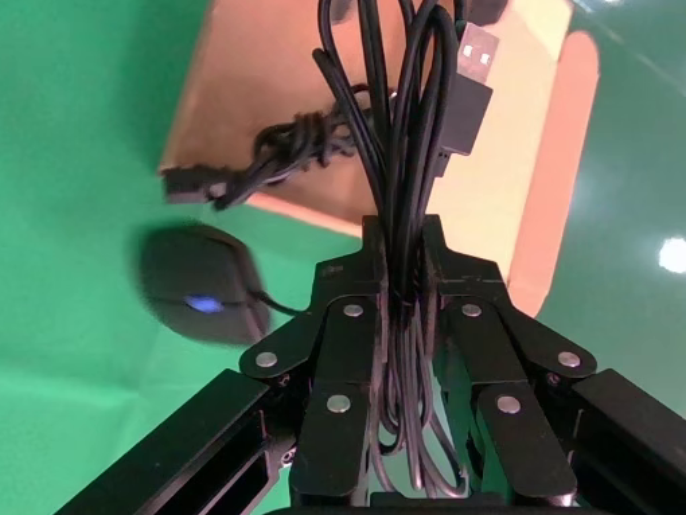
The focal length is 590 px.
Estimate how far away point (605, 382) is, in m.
0.095
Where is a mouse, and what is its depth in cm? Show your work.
Pixel: (199, 280)
Endpoints: (204, 225), (204, 340)
Apparent size = 340 - 225 = 115 px
True size ≈ 7.5 cm
Distance = focal length · true size / apparent size = 590 · 7.5 / 115 = 38.5 cm
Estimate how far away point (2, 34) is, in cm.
33.1
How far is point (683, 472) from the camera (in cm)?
7.7
